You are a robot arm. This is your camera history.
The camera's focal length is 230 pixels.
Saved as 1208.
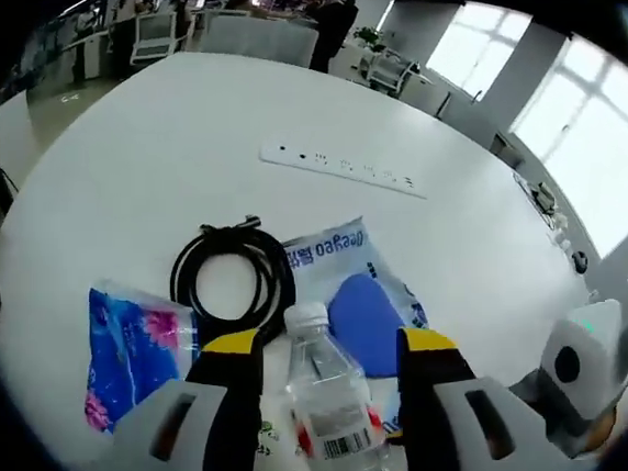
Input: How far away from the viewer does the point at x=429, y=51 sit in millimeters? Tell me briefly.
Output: The point at x=429, y=51 sits about 2855 mm away.
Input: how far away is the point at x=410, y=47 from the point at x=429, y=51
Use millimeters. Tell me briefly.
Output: They're about 794 mm apart.
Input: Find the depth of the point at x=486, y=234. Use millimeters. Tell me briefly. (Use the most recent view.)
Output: About 389 mm.
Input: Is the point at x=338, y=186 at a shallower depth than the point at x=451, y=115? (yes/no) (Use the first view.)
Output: yes
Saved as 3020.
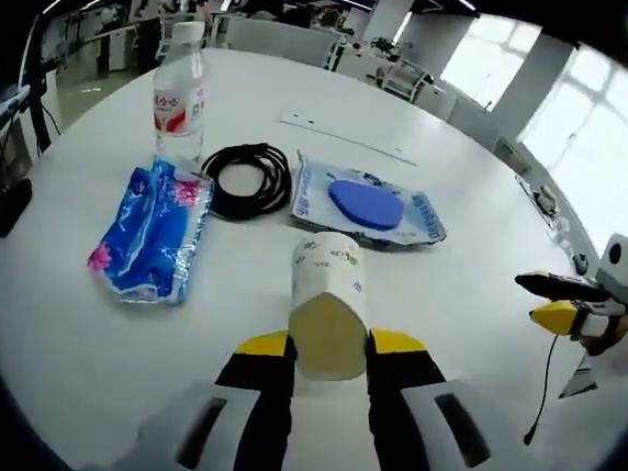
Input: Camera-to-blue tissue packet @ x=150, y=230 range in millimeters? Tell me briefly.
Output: Close to 165 mm.
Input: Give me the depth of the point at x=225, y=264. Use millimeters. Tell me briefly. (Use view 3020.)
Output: Somewhere near 200 mm.
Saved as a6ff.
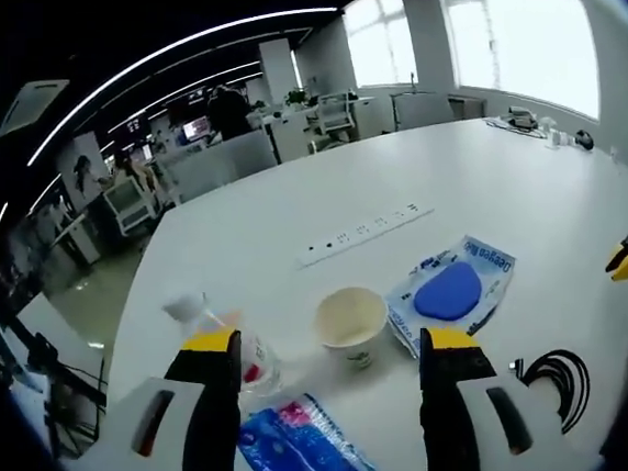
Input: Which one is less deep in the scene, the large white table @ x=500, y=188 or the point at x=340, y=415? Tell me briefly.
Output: The point at x=340, y=415 is nearer the lens.
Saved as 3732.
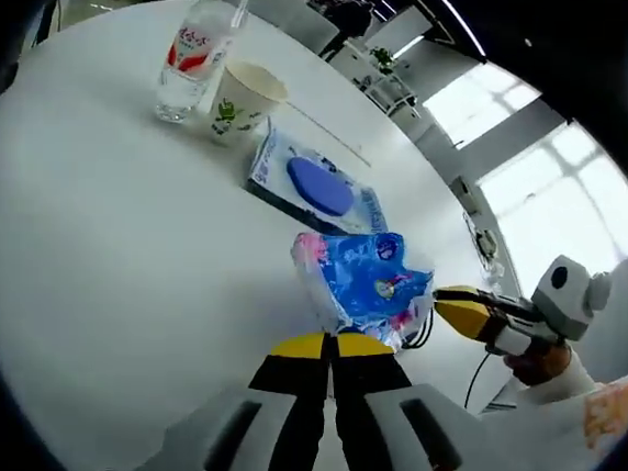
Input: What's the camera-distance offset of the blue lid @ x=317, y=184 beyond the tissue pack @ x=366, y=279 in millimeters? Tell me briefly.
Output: 130 mm behind.
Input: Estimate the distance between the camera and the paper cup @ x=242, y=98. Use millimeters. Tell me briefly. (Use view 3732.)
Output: I'd estimate 180 mm.
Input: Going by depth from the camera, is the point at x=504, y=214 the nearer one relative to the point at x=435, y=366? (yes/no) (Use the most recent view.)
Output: no
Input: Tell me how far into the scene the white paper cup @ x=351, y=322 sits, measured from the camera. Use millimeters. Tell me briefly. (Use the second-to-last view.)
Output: Around 240 mm.
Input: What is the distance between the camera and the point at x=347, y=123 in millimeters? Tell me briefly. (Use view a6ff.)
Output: 2992 mm, roughly.
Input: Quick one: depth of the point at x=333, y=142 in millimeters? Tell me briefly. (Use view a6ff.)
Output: 3327 mm from the camera.
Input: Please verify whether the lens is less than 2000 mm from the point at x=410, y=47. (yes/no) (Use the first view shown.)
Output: no
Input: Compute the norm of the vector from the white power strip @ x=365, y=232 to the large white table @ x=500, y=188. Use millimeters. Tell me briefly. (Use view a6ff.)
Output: Just about 384 mm.
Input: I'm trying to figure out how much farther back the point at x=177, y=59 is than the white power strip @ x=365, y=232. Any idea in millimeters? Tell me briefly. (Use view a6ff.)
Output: By about 2802 mm.
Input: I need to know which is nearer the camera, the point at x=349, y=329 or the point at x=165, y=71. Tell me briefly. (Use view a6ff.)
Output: Looks like the point at x=349, y=329.
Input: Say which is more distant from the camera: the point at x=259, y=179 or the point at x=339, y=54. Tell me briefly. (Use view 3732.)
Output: the point at x=339, y=54
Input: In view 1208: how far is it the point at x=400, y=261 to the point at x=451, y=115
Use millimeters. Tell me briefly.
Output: It's about 1254 mm.
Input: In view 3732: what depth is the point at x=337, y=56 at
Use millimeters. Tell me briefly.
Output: 2260 mm, roughly.
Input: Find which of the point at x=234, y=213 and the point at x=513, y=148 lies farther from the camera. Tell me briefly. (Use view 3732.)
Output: That's the point at x=513, y=148.
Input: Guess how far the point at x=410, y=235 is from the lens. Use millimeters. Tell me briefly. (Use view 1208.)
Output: Depth: 304 mm.
